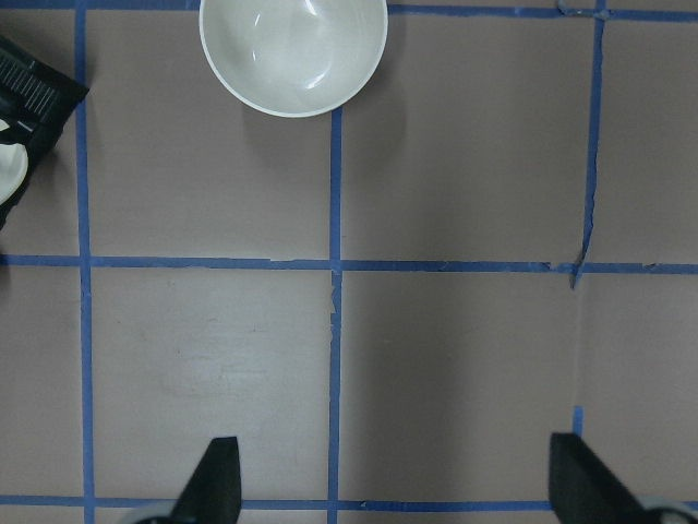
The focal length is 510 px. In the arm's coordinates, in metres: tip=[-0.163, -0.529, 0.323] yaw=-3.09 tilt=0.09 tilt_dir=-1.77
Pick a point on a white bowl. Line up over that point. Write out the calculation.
White bowl: pixel (292, 49)
Spot straight below the gripper: (360, 315)
Error right in the picture ≈ -0.057 m
Error up in the picture ≈ 0.248 m
Picture right, in the arm's axes = (cos(yaw), sin(yaw)) = (cos(-3.09), sin(-3.09)) = (-0.999, -0.052)
Picture up, in the arm's axes = (-sin(yaw), cos(yaw)) = (0.052, -0.999)
Move = error right * picture right + error up * picture up = -0.057 * (-0.999, -0.052) + 0.248 * (0.052, -0.999) = (0.070, -0.245) m
Goal = tip + move = (-0.163, -0.529) + (0.070, -0.245) = (-0.093, -0.774) m
Length of the move = sqrt(0.070^2 + (-0.245)^2) = 0.255 m
Already lined up (within 0.02 m)? 0.255 >= 0.02, so no
